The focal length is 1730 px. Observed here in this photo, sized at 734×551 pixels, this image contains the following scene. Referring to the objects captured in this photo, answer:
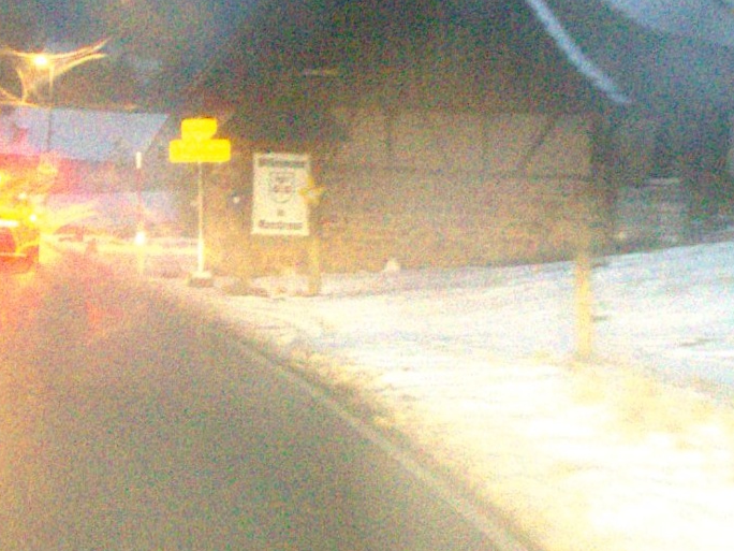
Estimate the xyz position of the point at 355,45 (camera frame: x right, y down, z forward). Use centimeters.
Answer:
(-22, -433, 3415)

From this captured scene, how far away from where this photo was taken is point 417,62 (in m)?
33.5

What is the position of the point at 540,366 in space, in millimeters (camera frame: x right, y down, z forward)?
(1414, 706, 14325)

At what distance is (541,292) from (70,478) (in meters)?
13.8

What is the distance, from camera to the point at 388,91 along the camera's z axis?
3382cm

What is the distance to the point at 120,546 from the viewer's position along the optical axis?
7.59 m

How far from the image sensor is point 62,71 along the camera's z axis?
30.3 m

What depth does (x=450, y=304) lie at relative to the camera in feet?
73.7

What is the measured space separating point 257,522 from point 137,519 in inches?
23.1

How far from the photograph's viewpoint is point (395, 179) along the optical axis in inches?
1337

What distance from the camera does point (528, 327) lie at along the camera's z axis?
19.5 meters

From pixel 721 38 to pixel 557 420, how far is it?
27110mm

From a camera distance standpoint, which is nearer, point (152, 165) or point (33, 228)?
point (152, 165)

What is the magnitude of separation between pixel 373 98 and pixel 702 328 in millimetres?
17000

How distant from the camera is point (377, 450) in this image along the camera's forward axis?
10.8 m

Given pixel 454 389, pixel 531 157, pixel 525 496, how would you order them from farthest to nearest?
pixel 531 157, pixel 454 389, pixel 525 496

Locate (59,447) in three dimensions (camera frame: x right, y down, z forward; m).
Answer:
(-1.85, 0.98, 10.36)

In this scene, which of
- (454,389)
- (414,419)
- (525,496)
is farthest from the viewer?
(454,389)

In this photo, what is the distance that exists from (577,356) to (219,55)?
56.3 ft

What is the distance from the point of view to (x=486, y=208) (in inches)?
1302

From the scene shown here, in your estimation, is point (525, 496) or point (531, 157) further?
point (531, 157)

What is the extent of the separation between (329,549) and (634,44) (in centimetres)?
2686

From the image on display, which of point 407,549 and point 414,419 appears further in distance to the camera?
point 414,419
